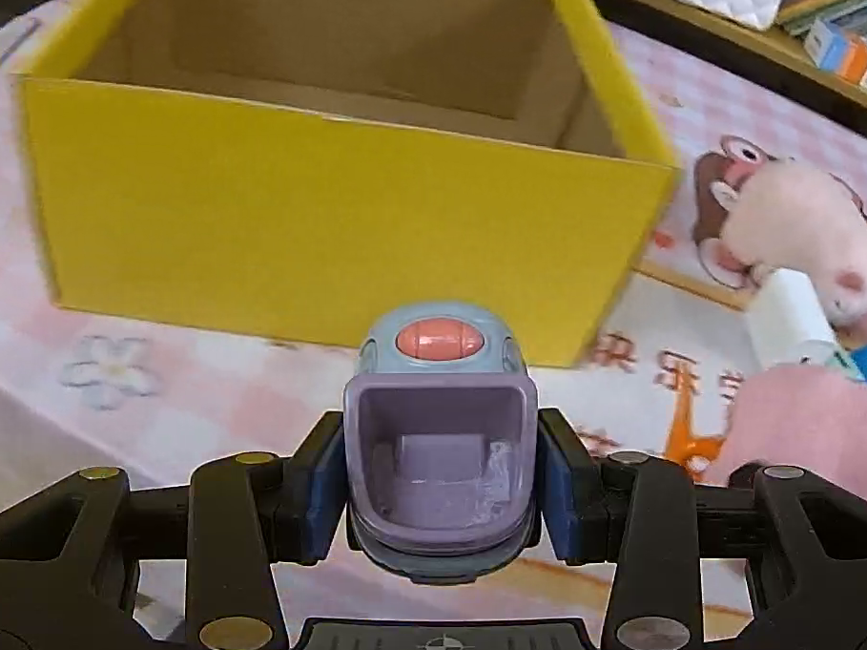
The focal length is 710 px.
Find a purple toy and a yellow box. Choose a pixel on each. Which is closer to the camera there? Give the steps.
Purple toy: pixel (439, 453), depth ≈ 12.4 cm
Yellow box: pixel (339, 206), depth ≈ 25.1 cm
Depths: 12.4 < 25.1
Closer to the camera: purple toy
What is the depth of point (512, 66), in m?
0.445
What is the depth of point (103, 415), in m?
0.251
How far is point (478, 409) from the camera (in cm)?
12.2
